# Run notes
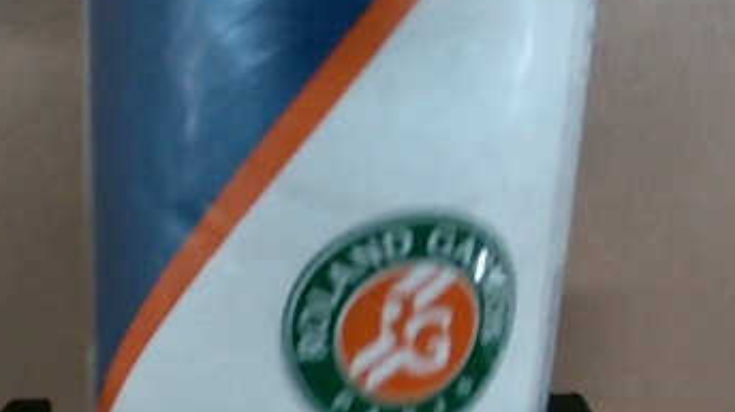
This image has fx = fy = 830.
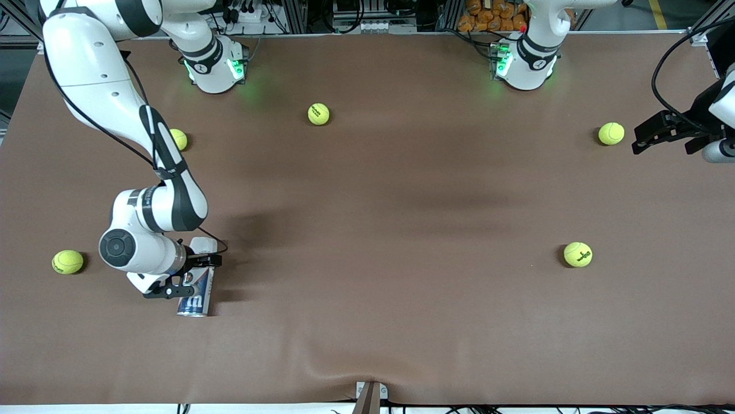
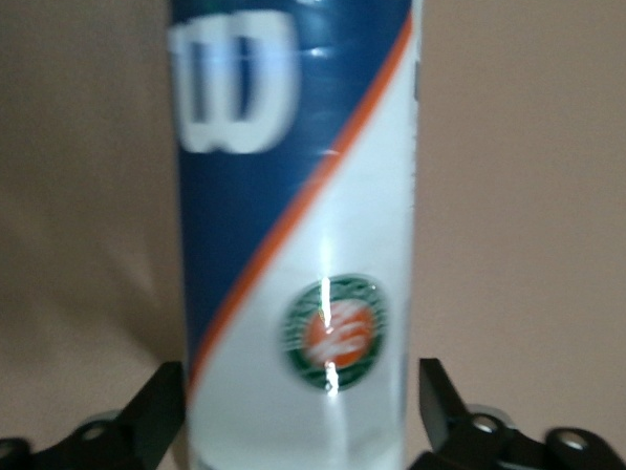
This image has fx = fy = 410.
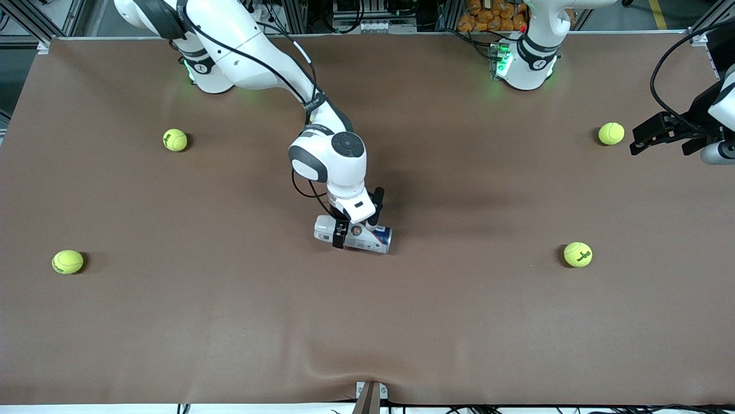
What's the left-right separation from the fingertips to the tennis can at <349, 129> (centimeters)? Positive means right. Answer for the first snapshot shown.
1.0
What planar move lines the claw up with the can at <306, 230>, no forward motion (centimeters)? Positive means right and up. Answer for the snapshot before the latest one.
0.5, 6.5
